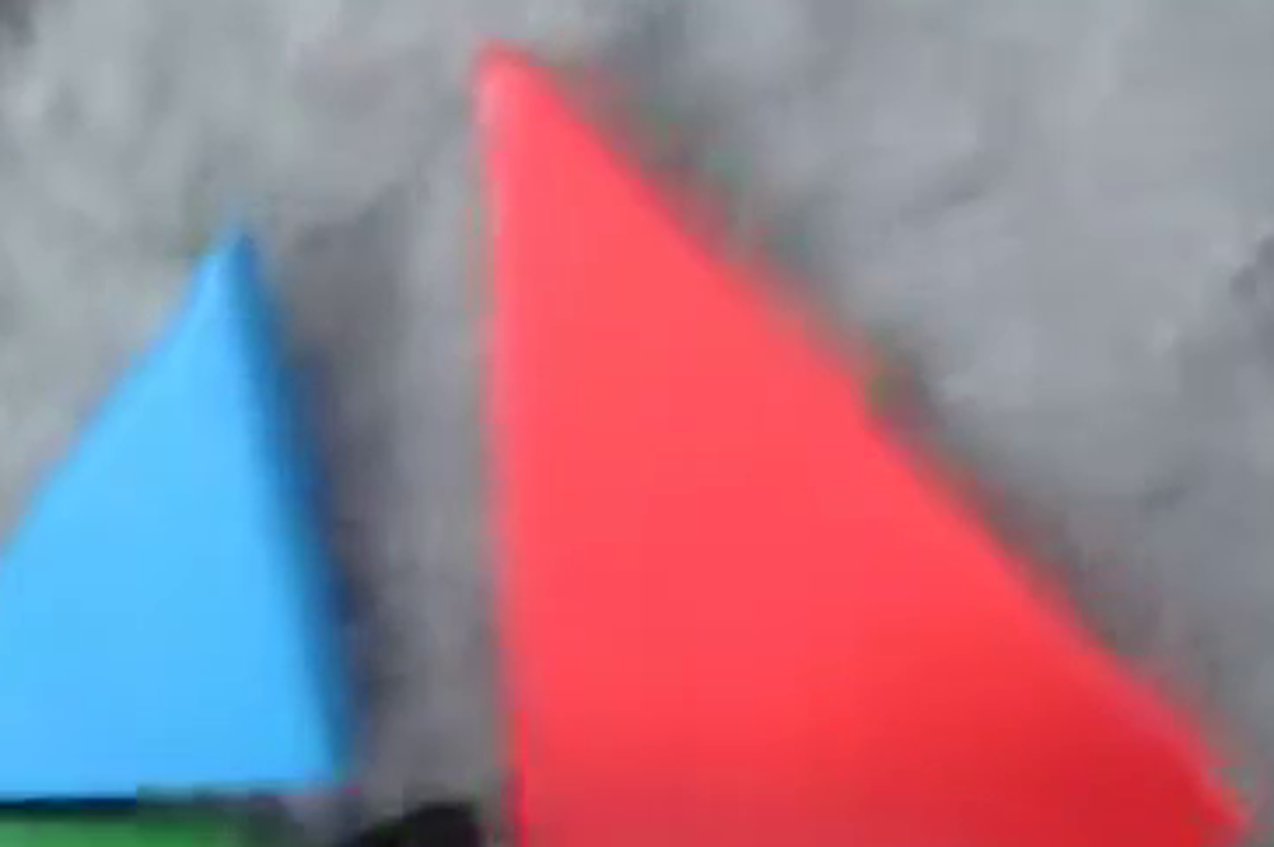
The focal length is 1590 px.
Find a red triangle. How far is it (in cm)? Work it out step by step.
Location: (775, 708)
Opposite edges: (506, 680), (1107, 648)
Size in the image = sqrt((1107 - 506)**2 + (680 - 648)**2) = 602 px
Actual size ~ 3.7 cm
Distance from the camera = focal length * actual size / size in the image = 1590 * 3.7 / 602 = 9.8 cm
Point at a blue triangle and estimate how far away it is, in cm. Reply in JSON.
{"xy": [127, 652], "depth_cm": 9.8}
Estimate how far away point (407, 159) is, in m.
0.10
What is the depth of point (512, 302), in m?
0.09
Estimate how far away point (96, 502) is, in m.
0.09
